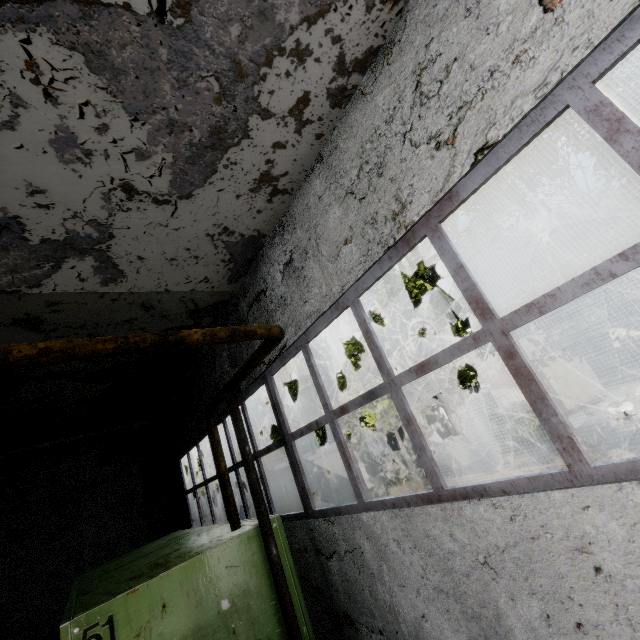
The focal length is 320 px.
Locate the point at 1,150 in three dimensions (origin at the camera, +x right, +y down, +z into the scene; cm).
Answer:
(-293, -156, 295)

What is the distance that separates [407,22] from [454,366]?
116ft

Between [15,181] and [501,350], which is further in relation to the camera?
[15,181]

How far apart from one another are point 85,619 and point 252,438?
393 centimetres

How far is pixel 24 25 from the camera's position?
2.32 meters

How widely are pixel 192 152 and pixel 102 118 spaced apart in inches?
33.7

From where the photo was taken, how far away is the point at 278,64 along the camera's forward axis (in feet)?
10.3

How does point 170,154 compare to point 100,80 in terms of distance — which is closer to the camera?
point 100,80

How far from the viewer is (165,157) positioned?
356cm

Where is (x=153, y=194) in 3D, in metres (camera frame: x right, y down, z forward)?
(-2.03, -1.53, 3.91)

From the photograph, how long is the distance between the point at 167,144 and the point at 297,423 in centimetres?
2136

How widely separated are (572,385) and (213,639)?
23528 millimetres

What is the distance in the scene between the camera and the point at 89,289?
4.97 m

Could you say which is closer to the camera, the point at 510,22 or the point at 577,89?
the point at 577,89

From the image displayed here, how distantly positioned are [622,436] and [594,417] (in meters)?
5.59

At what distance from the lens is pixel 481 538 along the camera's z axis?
286cm

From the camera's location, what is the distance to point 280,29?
2896 millimetres

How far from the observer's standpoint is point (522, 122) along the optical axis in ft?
7.98

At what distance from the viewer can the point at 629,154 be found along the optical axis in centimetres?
199

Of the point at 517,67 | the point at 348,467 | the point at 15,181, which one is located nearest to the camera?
the point at 517,67

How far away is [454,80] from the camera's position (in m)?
2.77

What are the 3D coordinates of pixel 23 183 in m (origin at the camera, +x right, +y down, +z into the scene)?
(-3.03, -1.39, 3.27)

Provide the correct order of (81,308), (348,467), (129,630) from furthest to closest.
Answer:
(81,308)
(348,467)
(129,630)
